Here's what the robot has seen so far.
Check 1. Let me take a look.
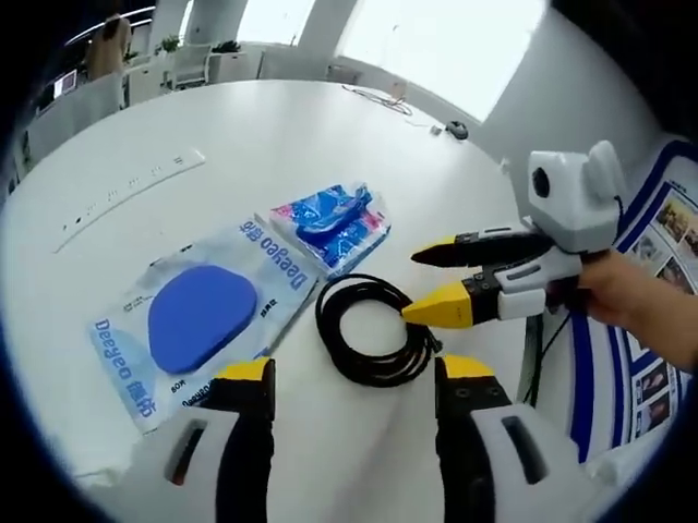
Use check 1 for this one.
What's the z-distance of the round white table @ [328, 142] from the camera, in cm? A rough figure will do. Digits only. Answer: 44
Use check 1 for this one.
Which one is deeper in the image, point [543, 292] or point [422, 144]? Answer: point [422, 144]
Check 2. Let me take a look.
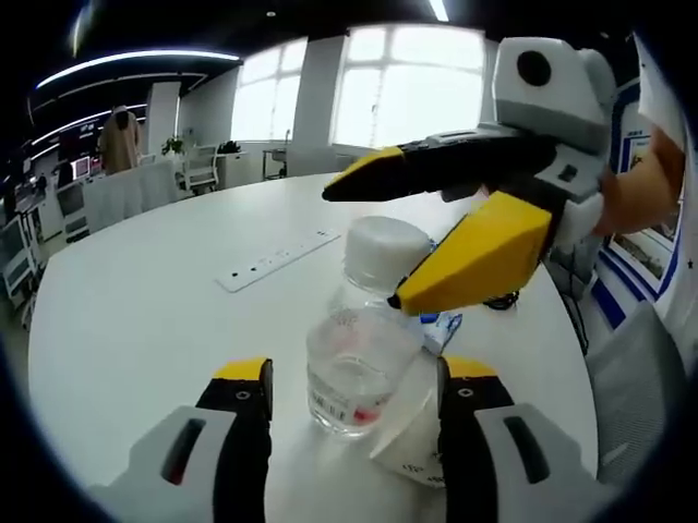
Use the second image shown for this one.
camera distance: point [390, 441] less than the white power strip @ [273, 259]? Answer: Yes.
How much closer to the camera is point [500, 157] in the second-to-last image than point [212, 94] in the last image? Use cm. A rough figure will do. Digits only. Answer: 177
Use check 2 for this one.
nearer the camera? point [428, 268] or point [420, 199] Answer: point [428, 268]
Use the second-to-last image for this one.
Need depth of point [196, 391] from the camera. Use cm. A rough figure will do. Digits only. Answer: 12
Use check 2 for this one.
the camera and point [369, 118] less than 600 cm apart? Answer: Yes.
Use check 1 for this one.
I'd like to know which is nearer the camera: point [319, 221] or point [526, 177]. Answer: point [319, 221]
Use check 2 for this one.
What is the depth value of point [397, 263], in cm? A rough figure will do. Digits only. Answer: 8
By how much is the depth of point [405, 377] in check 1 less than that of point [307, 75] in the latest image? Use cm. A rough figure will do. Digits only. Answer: 219
